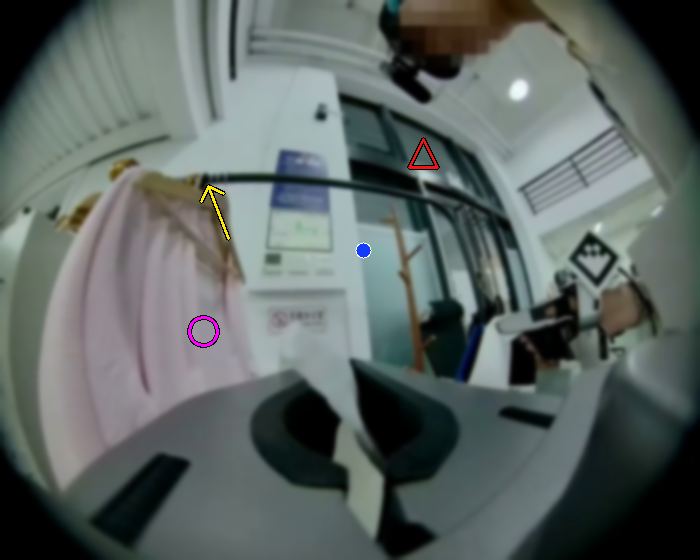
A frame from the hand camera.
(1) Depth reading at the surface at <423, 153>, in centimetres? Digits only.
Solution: 226.7
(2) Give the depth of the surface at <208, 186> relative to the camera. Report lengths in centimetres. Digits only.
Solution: 30.9
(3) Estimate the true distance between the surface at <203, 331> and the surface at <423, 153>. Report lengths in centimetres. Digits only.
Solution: 332.6
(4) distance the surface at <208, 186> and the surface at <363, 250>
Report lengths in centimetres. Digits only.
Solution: 109.2
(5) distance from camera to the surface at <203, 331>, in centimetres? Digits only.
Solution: 22.4
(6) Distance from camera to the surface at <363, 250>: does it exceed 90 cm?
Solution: Yes
